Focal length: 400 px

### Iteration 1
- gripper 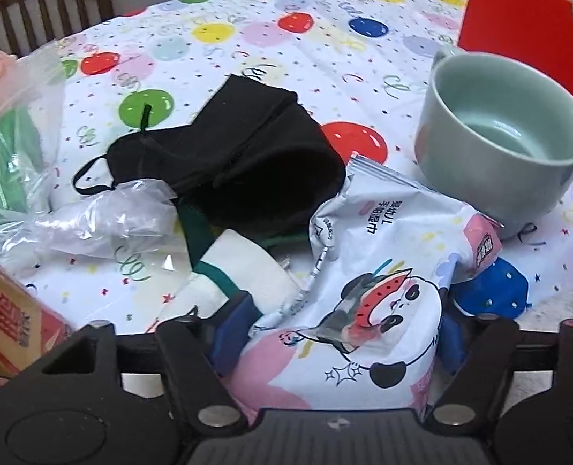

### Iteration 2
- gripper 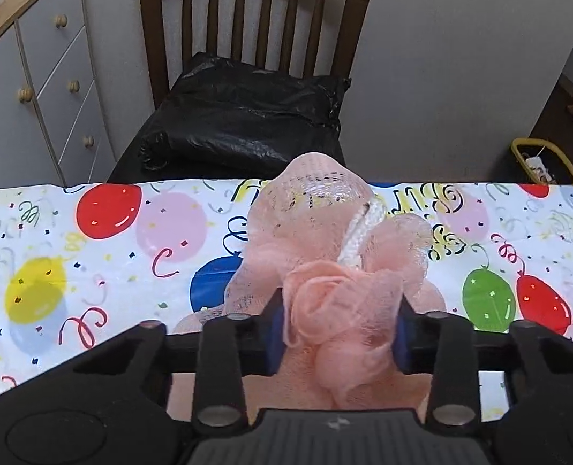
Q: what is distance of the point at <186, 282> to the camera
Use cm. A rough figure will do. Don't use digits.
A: Twenty centimetres.
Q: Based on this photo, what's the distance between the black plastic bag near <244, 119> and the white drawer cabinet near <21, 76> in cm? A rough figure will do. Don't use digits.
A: Thirty-eight centimetres.
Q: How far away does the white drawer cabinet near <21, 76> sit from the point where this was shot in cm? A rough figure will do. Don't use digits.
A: Forty-four centimetres.
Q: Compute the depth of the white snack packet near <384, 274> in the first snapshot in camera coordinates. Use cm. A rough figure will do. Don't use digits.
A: Fourteen centimetres.
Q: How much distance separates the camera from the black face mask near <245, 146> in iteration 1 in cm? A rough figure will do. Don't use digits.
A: Eighteen centimetres.
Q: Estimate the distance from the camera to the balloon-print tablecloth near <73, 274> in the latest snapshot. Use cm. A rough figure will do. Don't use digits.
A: Twenty centimetres.
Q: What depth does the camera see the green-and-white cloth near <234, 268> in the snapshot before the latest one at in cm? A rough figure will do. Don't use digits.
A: Seventeen centimetres.
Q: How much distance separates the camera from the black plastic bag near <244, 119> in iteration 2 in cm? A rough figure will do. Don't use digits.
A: Sixty-seven centimetres.
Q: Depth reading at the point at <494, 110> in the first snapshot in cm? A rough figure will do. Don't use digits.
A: Twenty centimetres.
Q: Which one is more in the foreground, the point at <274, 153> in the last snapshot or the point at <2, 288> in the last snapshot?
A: The point at <2, 288> in the last snapshot.
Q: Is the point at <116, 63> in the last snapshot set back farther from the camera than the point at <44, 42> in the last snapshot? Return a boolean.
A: True
